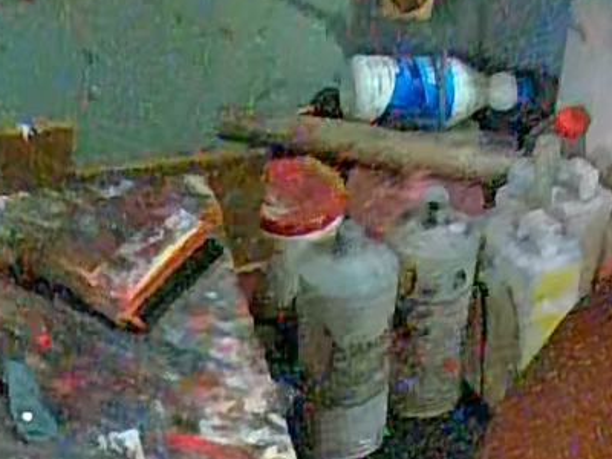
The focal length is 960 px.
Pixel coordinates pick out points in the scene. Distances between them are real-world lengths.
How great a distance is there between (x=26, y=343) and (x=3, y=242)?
0.089 meters

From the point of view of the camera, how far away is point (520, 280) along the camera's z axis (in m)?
0.791

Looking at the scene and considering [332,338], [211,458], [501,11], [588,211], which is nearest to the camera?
[211,458]

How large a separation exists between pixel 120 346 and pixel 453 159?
0.476 metres

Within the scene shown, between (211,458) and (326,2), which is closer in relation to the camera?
(211,458)

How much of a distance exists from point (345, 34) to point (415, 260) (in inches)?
15.90

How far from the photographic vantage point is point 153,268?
614 mm

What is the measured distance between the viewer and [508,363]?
83.4 cm

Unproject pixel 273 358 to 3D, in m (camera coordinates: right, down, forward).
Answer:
(-0.026, 0.103, 0.769)

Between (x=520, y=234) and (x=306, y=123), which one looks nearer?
(x=520, y=234)

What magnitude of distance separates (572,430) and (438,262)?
0.391 metres

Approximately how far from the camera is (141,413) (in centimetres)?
54.8

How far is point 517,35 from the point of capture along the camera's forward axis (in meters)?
1.053

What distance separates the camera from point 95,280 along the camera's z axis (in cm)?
60.2

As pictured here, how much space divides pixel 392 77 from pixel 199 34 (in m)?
0.207

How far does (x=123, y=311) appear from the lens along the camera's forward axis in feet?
1.959

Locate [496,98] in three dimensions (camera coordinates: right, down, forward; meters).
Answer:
(0.213, -0.146, 1.060)

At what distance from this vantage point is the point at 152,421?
0.544m

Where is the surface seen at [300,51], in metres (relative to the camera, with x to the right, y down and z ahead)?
(-0.006, -0.205, 1.102)

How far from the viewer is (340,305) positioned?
0.761 m

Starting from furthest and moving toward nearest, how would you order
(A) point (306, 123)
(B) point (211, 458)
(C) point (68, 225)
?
1. (A) point (306, 123)
2. (C) point (68, 225)
3. (B) point (211, 458)

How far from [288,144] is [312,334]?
241 mm

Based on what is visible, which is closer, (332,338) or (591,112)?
(332,338)
